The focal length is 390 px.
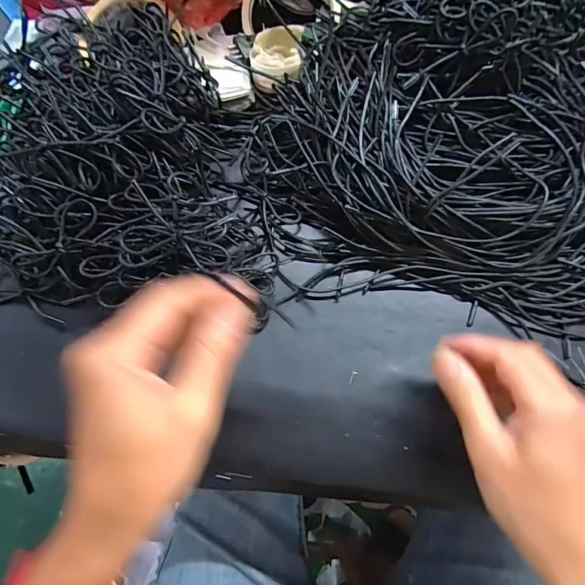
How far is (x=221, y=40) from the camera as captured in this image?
36.0 cm

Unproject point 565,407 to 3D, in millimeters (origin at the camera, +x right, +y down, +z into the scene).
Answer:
(136, 57, 192)

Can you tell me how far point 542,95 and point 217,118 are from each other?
26.6 cm

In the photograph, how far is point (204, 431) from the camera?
174mm

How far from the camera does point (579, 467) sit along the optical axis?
0.601 ft

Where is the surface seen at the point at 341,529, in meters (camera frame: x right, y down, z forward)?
(0.108, 0.525, 0.854)

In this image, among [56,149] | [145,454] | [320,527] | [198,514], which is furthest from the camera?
[320,527]

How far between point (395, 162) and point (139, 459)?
253mm

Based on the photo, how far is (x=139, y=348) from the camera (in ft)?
0.550

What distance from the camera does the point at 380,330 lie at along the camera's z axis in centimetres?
29.2

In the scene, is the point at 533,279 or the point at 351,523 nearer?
the point at 533,279

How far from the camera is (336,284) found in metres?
0.306

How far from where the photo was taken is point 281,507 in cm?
38.4

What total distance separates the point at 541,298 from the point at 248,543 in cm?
32.9

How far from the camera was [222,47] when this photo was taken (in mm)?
361

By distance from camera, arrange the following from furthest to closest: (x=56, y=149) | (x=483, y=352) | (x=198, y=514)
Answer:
(x=198, y=514)
(x=56, y=149)
(x=483, y=352)

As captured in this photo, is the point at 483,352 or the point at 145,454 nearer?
the point at 145,454

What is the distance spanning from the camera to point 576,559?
0.174 metres

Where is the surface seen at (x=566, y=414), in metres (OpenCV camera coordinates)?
(0.136, 0.060, 0.190)

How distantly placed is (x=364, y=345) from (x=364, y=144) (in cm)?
15.6

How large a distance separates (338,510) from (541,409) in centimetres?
80.2

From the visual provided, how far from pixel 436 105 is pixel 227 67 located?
0.624 ft

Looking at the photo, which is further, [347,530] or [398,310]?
[347,530]
